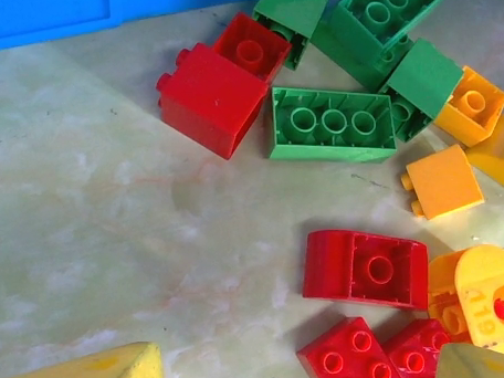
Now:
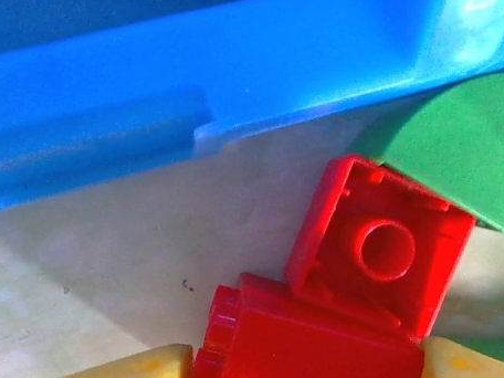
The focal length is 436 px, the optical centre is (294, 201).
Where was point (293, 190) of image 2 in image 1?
[166, 69]
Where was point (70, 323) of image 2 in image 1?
[50, 129]
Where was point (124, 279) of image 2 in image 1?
[79, 108]
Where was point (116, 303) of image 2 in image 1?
[75, 120]
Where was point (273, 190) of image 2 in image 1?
[156, 69]
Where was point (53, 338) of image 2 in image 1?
[40, 137]
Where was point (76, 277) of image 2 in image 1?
[54, 108]
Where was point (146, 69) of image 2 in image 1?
out of view
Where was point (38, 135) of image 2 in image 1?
out of view
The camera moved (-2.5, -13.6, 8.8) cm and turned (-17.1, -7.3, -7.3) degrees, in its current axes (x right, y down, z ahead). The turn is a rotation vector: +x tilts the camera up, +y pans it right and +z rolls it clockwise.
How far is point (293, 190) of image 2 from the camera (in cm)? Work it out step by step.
In image 1: (166, 69)
Lens distortion: small
Without the rotation = (166, 69) rotated by (17.1, 7.3, 7.3) degrees = (238, -100)
Shift in y = -100 - 190 = -290 px
Pixels from centre = -100 - 201 = -301 px
Depth = (focal length * move down - pixels from centre * move ahead) / shift = (436 * (-13.6) - (-301) * 8.8) / (-290) = (-5929.6 - (-2648.8)) / (-290) = -3280.8 / (-290) = 11.3 cm
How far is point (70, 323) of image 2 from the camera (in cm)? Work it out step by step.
In image 1: (50, 129)
Lens distortion: small
Without the rotation = (50, 129) rotated by (17.1, 7.3, 7.3) degrees = (117, -36)
Shift in y = -36 - 323 = -359 px
Pixels from centre = -36 - 201 = -237 px
Depth = (focal length * move down - pixels from centre * move ahead) / shift = (436 * (-13.6) - (-237) * 8.8) / (-359) = (-5929.6 - (-2085.6)) / (-359) = -3844 / (-359) = 10.7 cm
